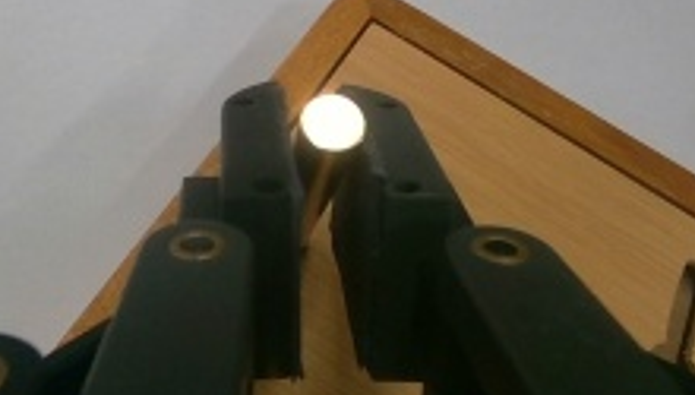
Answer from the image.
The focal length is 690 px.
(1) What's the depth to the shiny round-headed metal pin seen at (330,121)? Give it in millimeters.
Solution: 93 mm, roughly.
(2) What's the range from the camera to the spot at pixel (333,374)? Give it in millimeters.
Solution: Approximately 114 mm.
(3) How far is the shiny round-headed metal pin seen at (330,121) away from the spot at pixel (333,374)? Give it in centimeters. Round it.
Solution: Close to 4 cm.
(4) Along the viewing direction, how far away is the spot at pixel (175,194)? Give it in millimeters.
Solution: Close to 133 mm.
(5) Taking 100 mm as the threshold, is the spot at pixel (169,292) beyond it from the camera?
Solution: Nope.
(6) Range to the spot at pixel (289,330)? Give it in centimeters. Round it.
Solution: 8 cm from the camera.
